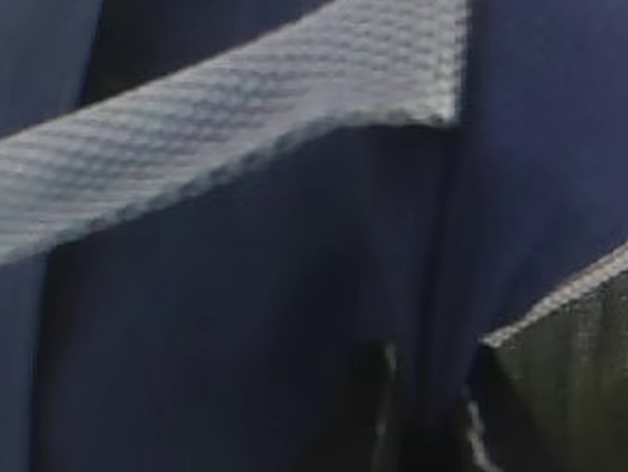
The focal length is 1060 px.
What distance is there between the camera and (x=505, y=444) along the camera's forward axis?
9.3 centimetres

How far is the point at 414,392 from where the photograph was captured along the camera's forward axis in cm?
10.4

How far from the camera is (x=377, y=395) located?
0.10 metres

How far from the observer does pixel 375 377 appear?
10.7cm

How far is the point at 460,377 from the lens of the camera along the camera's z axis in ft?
0.35

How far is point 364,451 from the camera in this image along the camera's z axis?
93 millimetres
